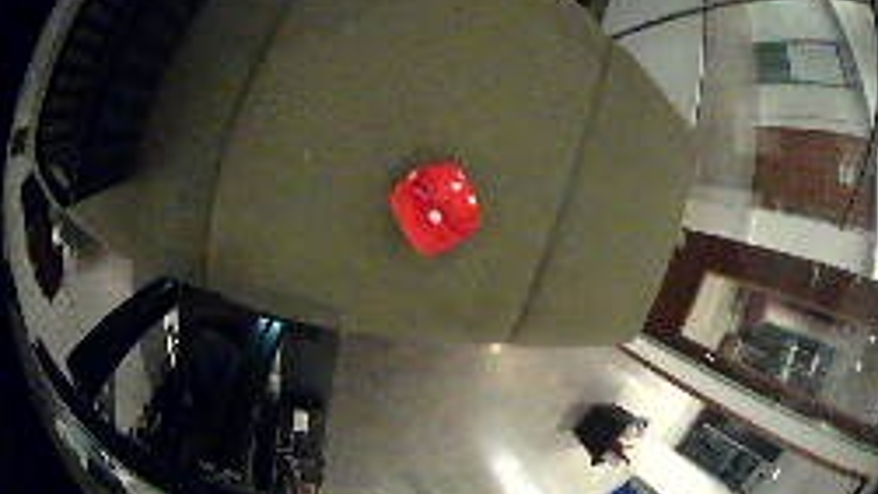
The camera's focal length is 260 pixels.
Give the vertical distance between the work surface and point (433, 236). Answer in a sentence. Its height is 6.8 cm.
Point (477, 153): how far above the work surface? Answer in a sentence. Its height is 0.0 cm.
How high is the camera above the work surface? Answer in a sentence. The camera is at 38.1 cm.
